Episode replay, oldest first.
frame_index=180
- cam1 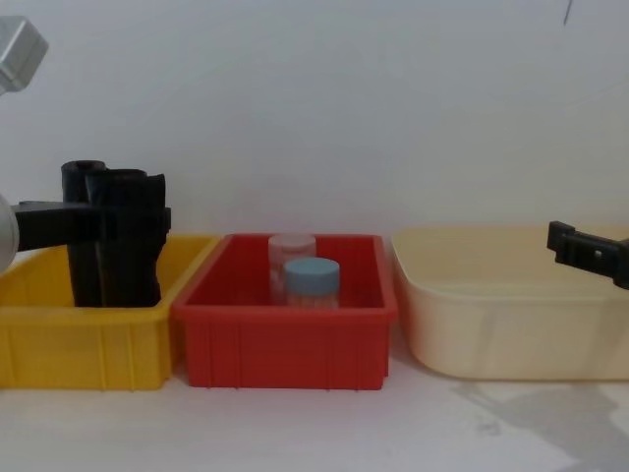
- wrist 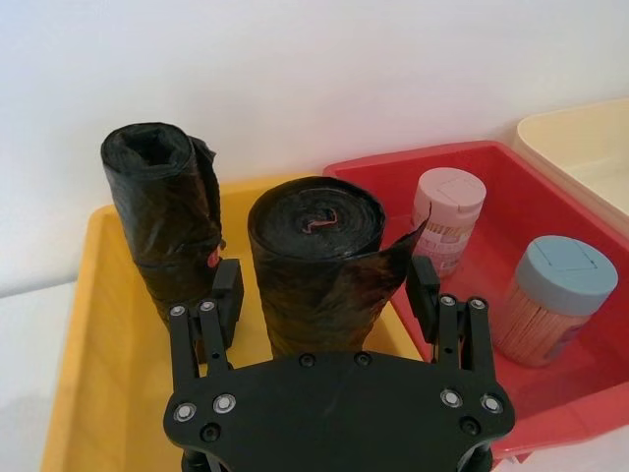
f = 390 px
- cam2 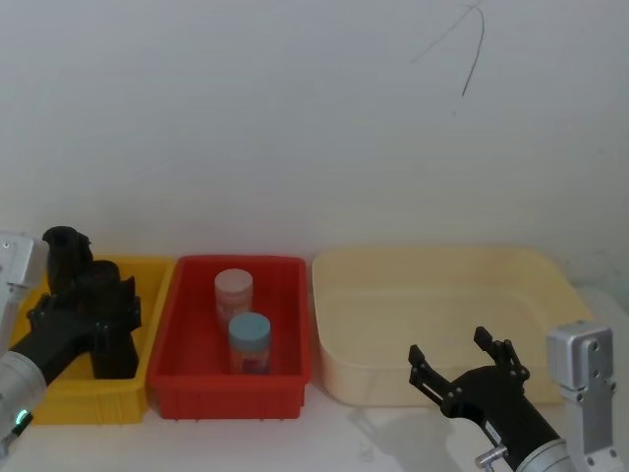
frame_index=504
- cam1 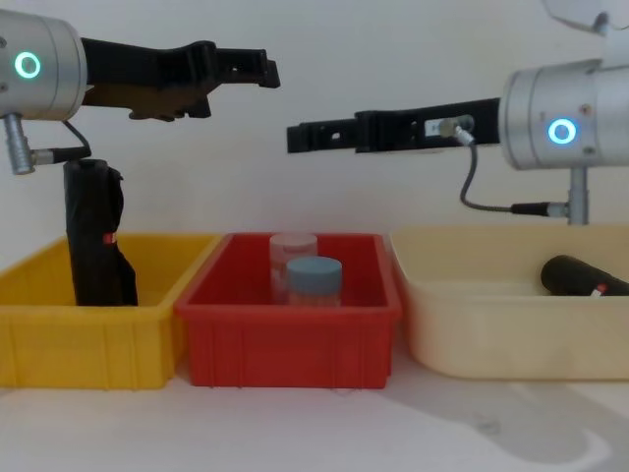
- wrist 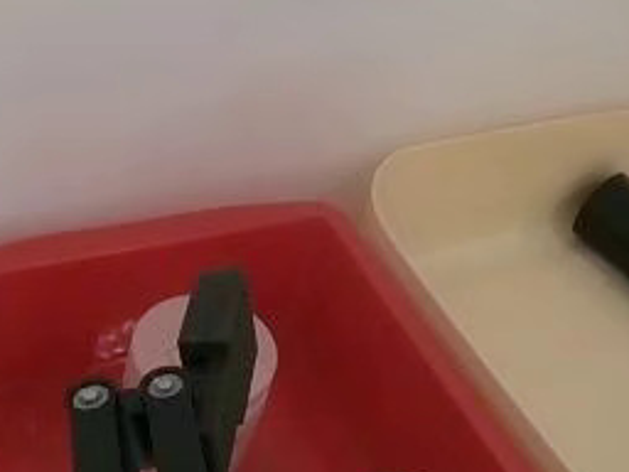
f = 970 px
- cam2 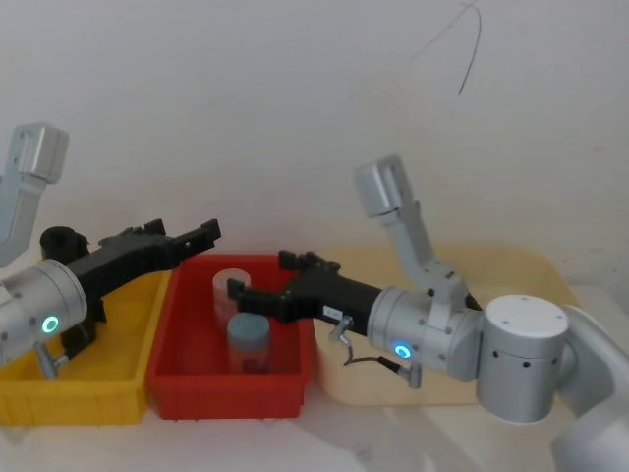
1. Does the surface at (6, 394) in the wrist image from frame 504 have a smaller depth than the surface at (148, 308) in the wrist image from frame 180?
No
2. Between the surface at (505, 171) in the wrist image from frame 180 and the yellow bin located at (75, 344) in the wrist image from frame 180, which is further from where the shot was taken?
The surface at (505, 171) in the wrist image from frame 180
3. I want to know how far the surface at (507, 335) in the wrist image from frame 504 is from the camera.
Approx. 54.4 centimetres
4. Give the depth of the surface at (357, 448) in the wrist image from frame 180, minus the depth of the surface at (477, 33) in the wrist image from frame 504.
-37.5 centimetres
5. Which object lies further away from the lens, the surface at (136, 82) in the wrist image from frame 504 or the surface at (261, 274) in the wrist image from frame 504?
The surface at (261, 274) in the wrist image from frame 504
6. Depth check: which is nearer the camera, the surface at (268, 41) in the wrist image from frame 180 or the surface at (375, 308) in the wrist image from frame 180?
The surface at (375, 308) in the wrist image from frame 180
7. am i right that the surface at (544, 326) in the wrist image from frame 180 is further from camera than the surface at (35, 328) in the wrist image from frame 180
No
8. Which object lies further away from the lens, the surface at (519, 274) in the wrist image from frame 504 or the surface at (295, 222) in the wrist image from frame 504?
The surface at (519, 274) in the wrist image from frame 504
